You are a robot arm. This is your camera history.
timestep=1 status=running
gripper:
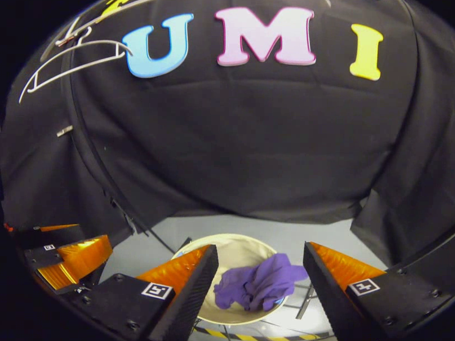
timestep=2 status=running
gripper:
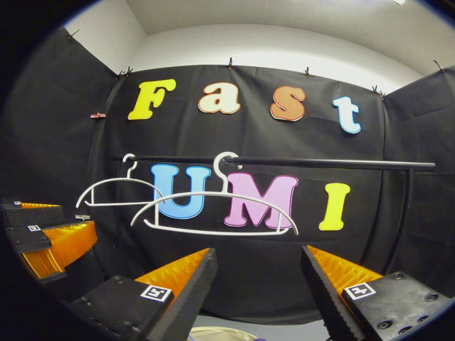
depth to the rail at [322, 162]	27.1 cm.
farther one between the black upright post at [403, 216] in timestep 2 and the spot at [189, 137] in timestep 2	The spot at [189, 137] in timestep 2.
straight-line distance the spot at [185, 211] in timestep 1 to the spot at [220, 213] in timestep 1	24.2 cm.
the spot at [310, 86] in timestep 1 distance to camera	53.7 cm.
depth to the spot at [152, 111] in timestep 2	91.8 cm.
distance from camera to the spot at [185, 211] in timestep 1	116.8 cm.
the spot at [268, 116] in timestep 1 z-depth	64.6 cm.
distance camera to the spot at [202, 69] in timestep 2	95.2 cm.
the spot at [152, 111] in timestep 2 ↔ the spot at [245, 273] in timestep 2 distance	114.4 cm.
